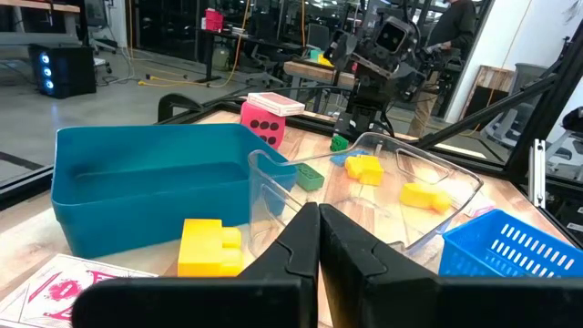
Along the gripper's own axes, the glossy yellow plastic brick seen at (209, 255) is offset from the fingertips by 8.7 centimetres to the left, 11.3 centimetres down and 12.9 centimetres forward.
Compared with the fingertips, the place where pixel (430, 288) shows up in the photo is lower.
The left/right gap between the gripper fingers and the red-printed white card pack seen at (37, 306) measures 19.4 centimetres to the left.
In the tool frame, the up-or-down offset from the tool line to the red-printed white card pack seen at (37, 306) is 11.1 centimetres down.
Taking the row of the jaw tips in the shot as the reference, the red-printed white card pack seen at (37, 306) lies below it.
